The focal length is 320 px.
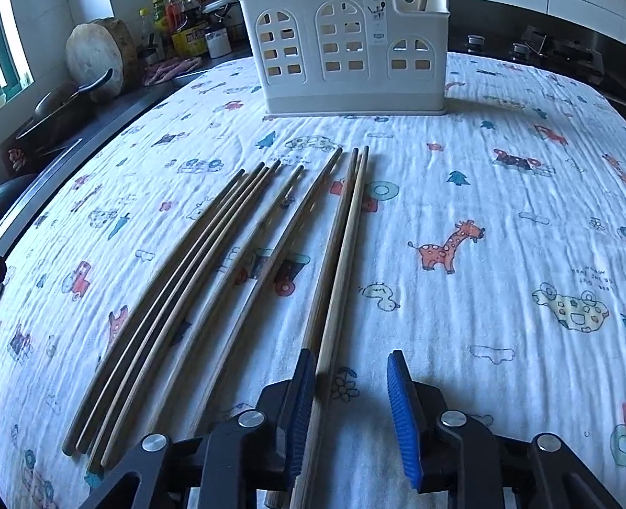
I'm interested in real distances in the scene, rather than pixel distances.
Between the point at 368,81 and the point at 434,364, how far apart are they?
258mm

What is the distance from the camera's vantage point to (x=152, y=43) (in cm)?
73.3

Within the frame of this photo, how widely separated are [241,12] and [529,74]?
2.915 feet

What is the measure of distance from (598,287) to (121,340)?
0.921 feet

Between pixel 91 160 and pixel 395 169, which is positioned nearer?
pixel 395 169

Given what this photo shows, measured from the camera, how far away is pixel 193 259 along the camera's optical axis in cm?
19.3

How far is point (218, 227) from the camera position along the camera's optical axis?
0.208 meters

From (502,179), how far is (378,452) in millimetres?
200

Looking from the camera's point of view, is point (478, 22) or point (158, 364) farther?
point (478, 22)

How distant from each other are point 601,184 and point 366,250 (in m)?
0.222

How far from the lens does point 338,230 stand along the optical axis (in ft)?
0.616

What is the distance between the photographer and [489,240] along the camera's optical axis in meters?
0.167

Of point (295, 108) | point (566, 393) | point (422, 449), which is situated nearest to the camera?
point (422, 449)

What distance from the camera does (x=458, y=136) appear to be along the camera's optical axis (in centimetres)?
25.0

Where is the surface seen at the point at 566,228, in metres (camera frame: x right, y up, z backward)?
(0.163, 0.021, -0.162)

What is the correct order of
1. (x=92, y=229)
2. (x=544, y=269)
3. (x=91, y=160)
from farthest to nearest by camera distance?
(x=91, y=160)
(x=92, y=229)
(x=544, y=269)

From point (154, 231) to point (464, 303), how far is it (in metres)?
0.219

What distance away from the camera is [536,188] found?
191mm

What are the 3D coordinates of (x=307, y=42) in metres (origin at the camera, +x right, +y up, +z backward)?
(-0.011, 0.199, -0.255)

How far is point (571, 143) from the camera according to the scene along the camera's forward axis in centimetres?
23.2

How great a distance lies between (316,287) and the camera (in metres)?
0.163

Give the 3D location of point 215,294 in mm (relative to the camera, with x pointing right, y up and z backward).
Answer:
(-53, -21, -169)
